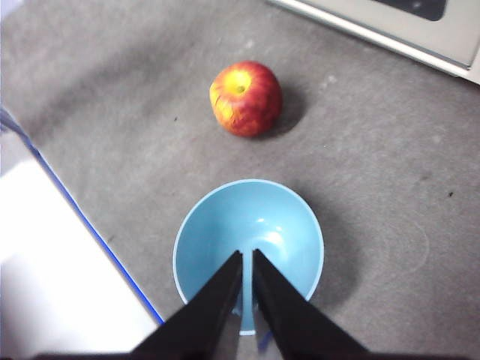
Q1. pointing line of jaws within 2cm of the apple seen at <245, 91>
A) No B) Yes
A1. A)

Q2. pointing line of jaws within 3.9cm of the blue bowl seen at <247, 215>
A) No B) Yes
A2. A)

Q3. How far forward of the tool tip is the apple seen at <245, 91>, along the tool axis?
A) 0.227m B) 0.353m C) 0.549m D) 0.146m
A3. A)

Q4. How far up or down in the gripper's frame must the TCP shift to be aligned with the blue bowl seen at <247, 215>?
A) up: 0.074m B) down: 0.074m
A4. B)

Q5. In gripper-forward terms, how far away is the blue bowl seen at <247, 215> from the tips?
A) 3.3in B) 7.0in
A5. B)

